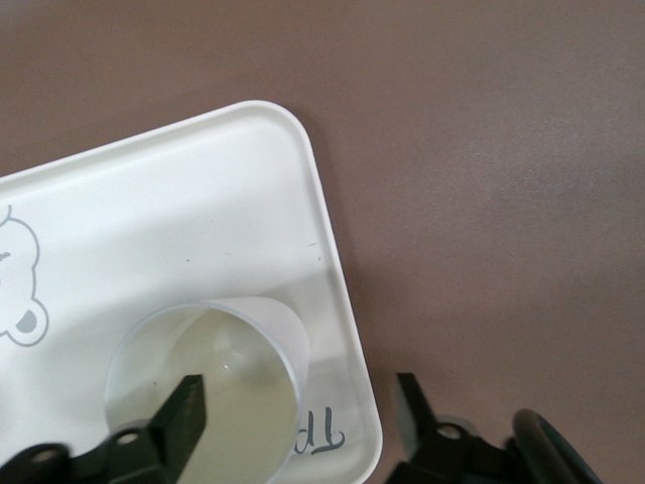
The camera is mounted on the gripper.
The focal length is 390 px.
Is the cup at (247, 343) within reach for the gripper fingertips if they can only go 9 cm in a straight line?
Answer:
yes
To land on the tray at (200, 207), should the cup at (247, 343) move up or down on screen?
Answer:
up
Which sideways move, left or right, lines the gripper up with the tray at (200, 207)?
Answer:
left
